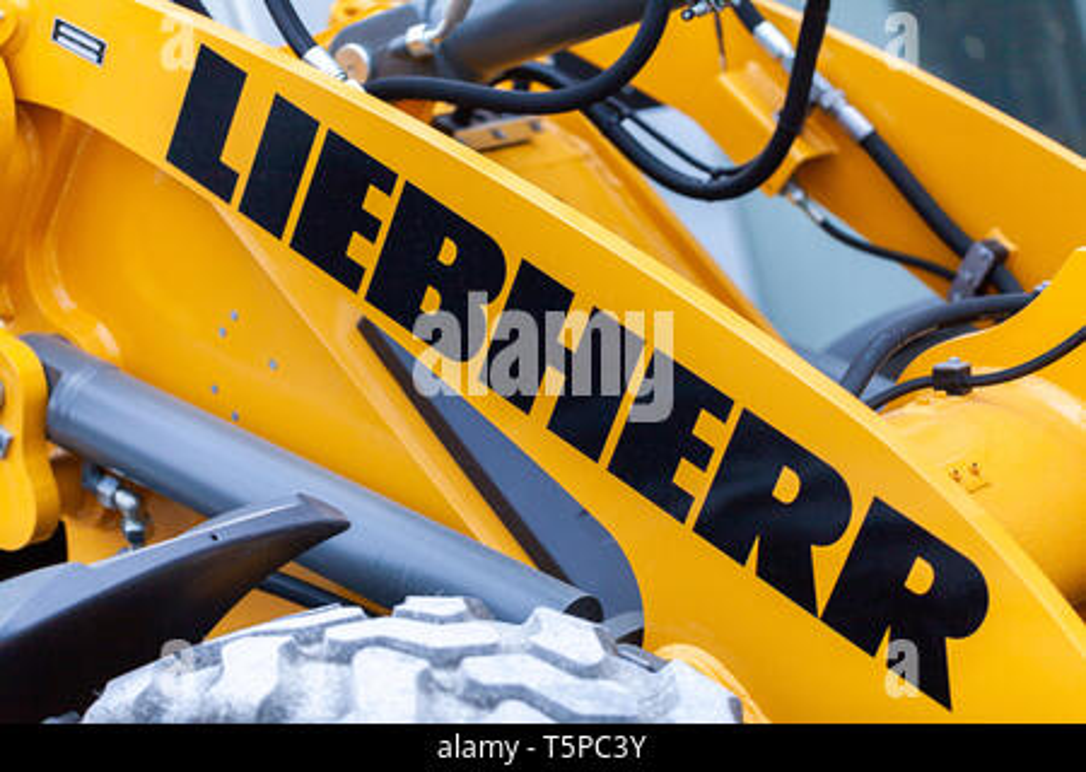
(1) Work out how far the liebherr logo text @ <594, 418> is from pixel <1007, 158>. Roughly is fine. Write numbers in words.
Solution: one hundred two centimetres
(2) Of the liebherr logo text @ <594, 418> and pixel <59, 32>, which one is farther from the camera?
Solution: pixel <59, 32>
(3) What is the distance between the camera and pixel <1007, 158>? Roughly is fine. Write numbers in words.
Solution: two hundred eighty-seven centimetres
(4) Could you check if pixel <457, 295> is closer to the camera than 390 centimetres?
Solution: yes
(5) Please verify whether the lens is less than 100 centimetres from pixel <664, 613>.
Solution: no
(6) Pixel <59, 32> is how far from pixel <457, 295>? Roughly is fine. Write numbers in words.
Solution: sixty-five centimetres
